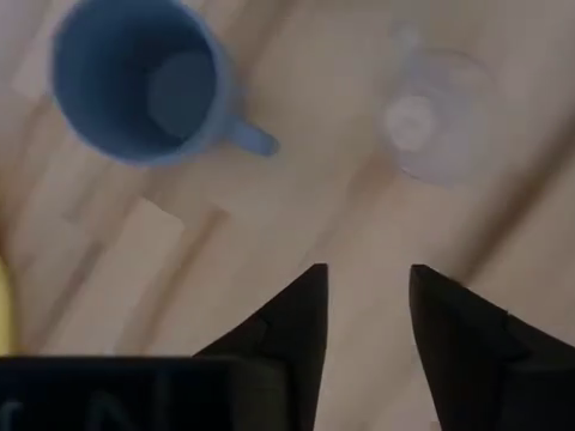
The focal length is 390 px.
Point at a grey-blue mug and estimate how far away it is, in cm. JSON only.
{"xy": [140, 77], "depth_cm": 26.2}
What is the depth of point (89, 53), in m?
0.20
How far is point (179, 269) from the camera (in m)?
0.31
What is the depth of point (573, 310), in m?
0.29
